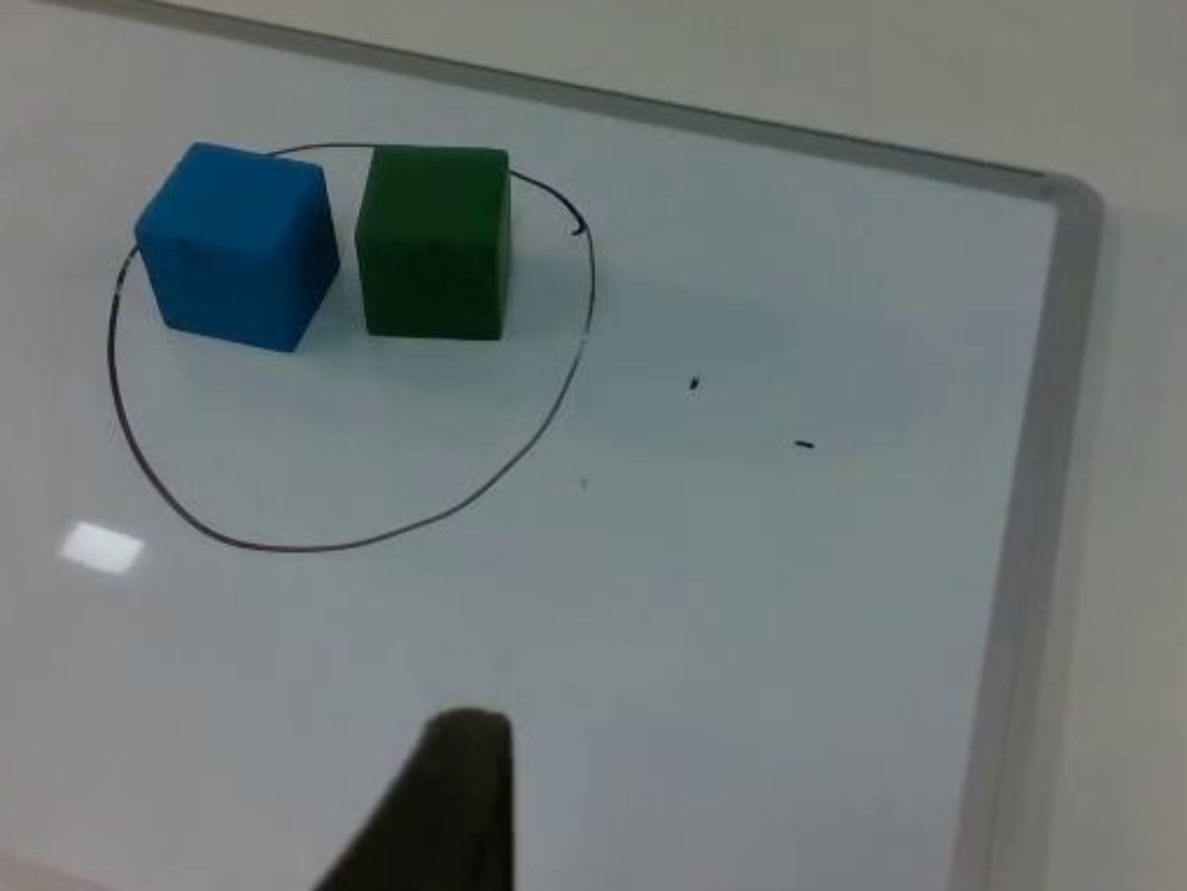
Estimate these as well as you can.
If this photo were printed on thin paper and viewed through the back against a light, would the green cube at (434,243) appear to the right or left of the blue cube at (241,243)?
Answer: left
If something were placed exactly halfway between the blue cube at (241,243) and the green cube at (434,243), would it appear to the left of the blue cube at (241,243)?
Answer: no
